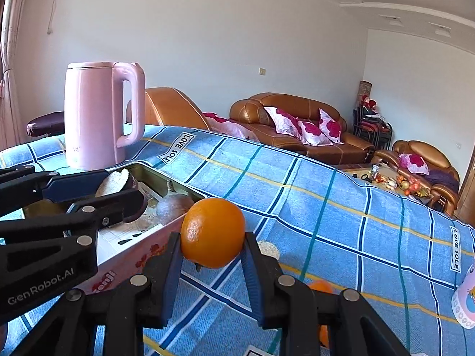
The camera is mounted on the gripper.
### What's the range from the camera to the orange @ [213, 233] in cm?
roughly 10.3 cm

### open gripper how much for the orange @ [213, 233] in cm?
roughly 3.2 cm

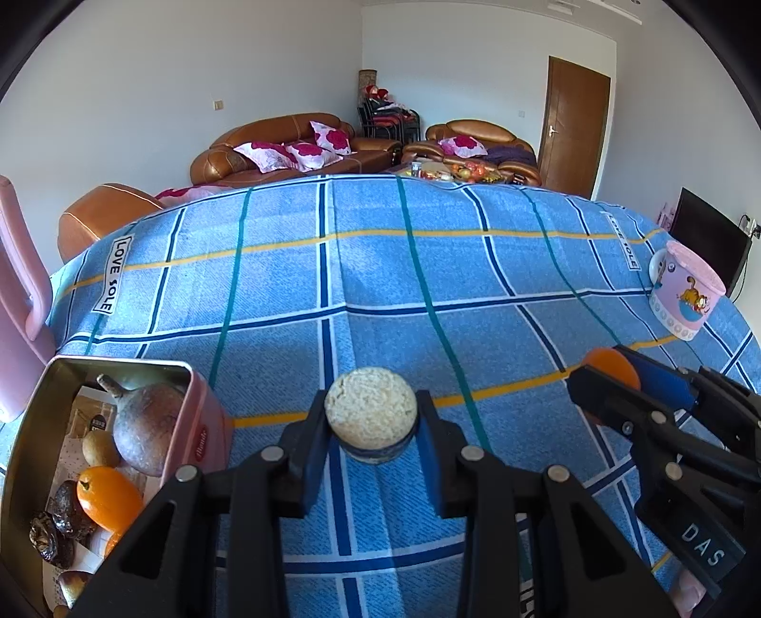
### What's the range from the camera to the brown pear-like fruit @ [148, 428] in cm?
roughly 9.4 cm

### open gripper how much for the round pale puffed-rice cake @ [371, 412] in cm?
roughly 3.3 cm

